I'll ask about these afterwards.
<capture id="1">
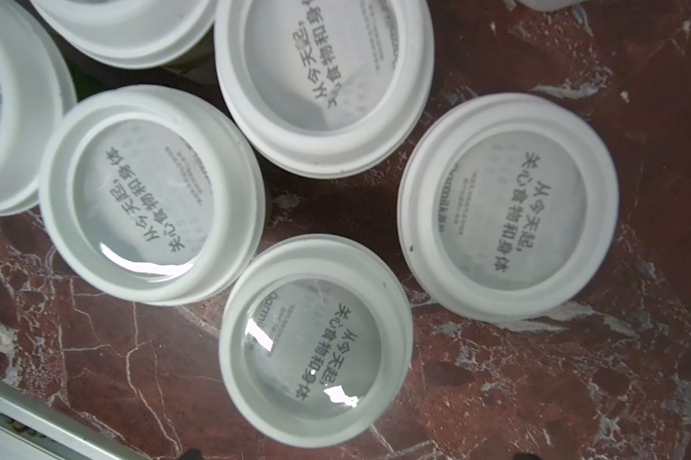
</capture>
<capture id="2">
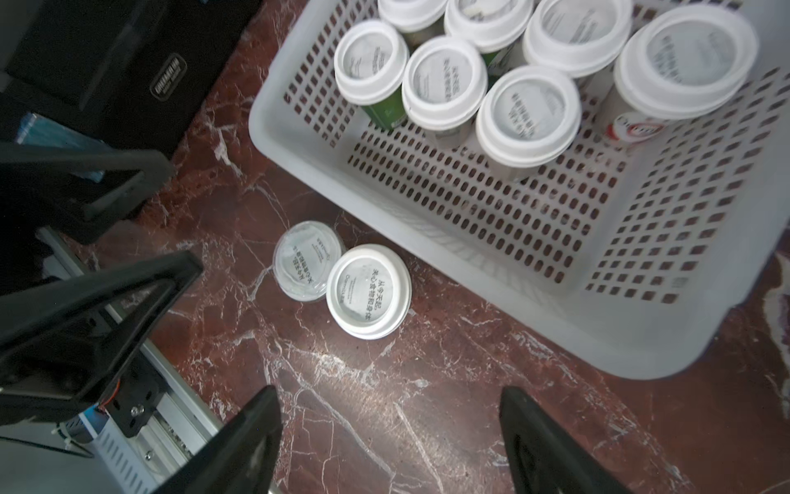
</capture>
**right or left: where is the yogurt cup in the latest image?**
Right.

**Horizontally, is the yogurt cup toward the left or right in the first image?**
Right.

